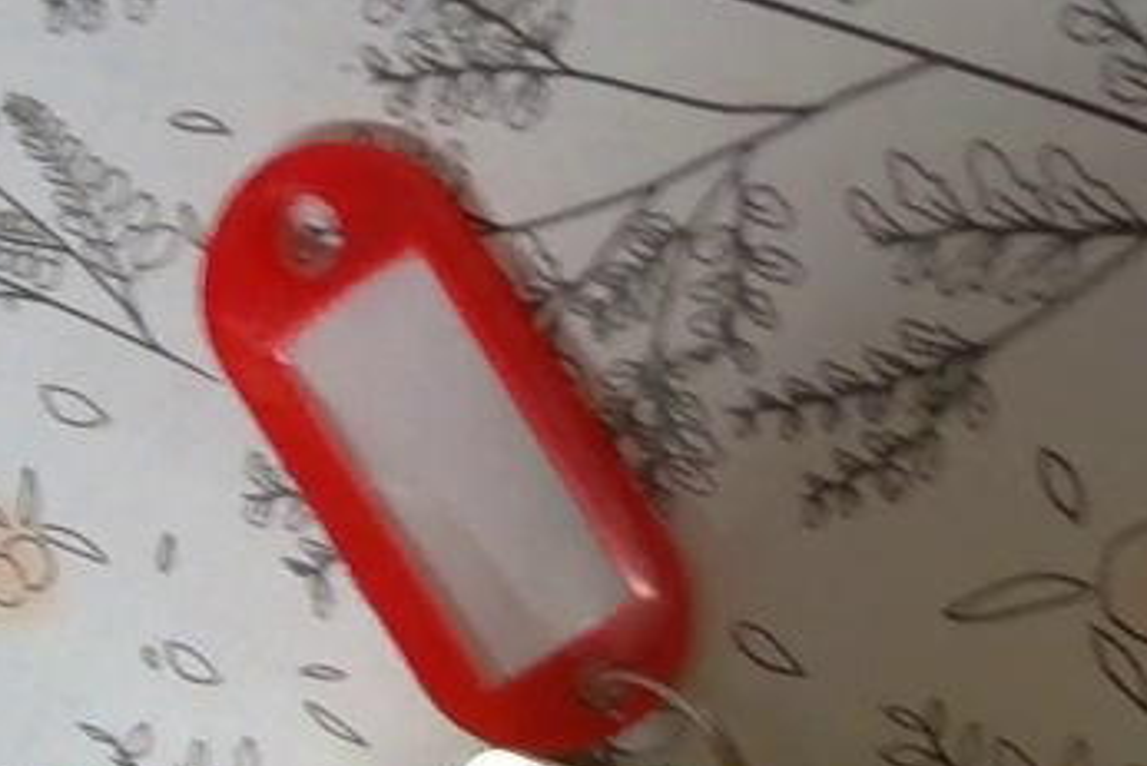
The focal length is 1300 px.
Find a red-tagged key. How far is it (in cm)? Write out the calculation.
Location: (488, 522)
Opposite edges: (262, 166), (622, 727)
Span in the image = √((622 - 262)² + (727 - 166)²) = 667 px
True span ≈ 4.9 cm
Distance = focal length × true span / span in the image = 1300 × 4.9 / 667 = 9.6 cm
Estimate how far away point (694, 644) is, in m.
0.094
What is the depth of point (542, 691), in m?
0.097
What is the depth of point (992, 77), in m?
0.081
